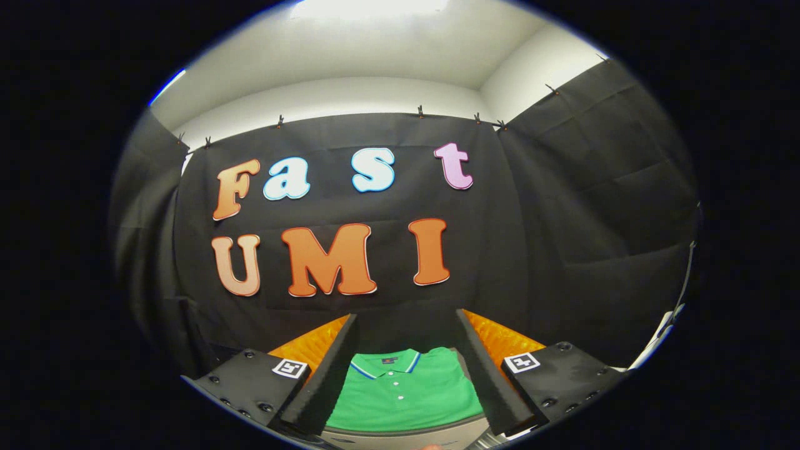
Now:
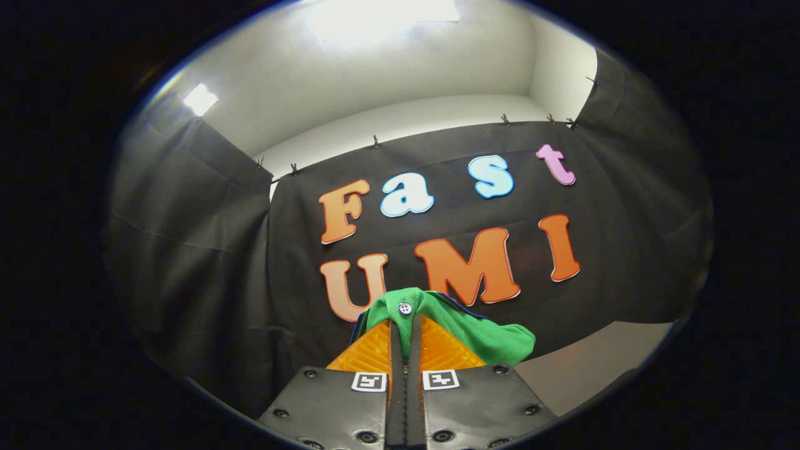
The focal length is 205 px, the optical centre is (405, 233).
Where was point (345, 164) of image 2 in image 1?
[248, 141]
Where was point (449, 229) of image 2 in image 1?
[318, 219]
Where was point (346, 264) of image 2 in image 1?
[230, 241]
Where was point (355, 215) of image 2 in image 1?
[242, 194]
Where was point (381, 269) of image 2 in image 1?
[254, 249]
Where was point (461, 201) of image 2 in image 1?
[336, 192]
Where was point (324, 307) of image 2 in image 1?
[216, 279]
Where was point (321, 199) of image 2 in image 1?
[219, 175]
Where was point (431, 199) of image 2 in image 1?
[307, 186]
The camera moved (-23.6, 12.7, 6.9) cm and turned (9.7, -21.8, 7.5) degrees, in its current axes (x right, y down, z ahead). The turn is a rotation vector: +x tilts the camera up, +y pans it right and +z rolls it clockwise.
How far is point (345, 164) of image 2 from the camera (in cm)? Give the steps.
Match in image 1: (248, 141)
Lens distortion: too large to triangulate
Depth by eye ≈ 117.0 cm
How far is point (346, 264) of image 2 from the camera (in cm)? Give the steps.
Match in image 1: (230, 241)
Lens distortion: too large to triangulate
Depth by eye ≈ 88.3 cm
